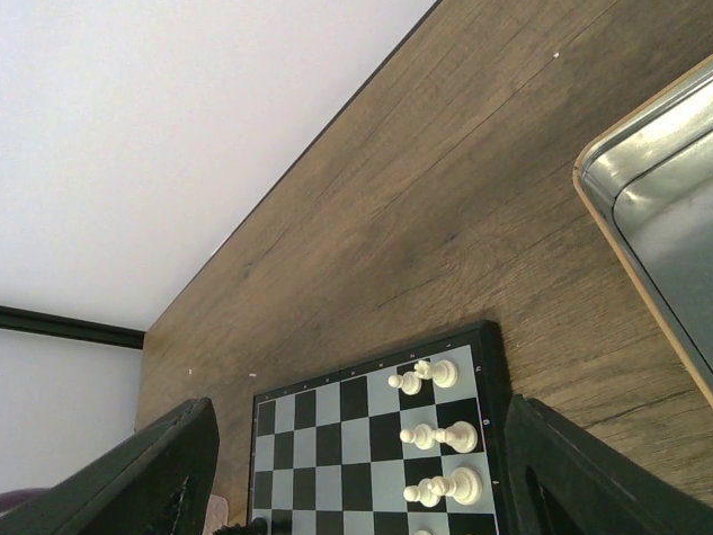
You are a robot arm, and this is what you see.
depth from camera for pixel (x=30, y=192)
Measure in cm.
About 56.9 cm
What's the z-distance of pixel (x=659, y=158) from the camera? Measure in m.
About 0.233 m
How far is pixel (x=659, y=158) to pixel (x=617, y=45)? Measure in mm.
About 96 mm
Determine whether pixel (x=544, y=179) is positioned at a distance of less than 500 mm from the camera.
Yes
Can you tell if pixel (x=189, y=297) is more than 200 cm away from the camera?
No
